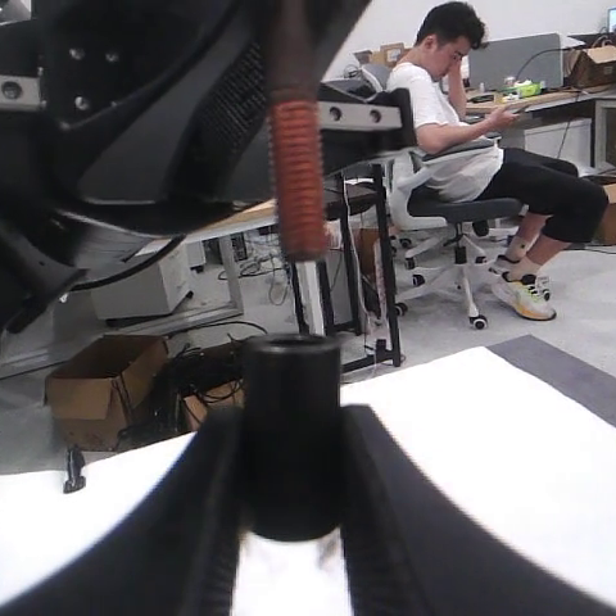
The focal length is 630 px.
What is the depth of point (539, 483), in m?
0.568
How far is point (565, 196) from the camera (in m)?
2.508
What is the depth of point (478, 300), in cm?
292.3
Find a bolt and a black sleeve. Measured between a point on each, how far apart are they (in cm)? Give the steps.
Bolt: pixel (298, 167), depth ~ 11.1 cm
Black sleeve: pixel (291, 385), depth ~ 10.6 cm
Difference across the image ~ 3.8 cm
Depth difference = 11.1 - 10.6 = 0.5 cm
Straight-line distance = sqrt(difference across the image**2 + depth difference**2) = sqrt(3.8**2 + 0.5**2) = 3.8 cm
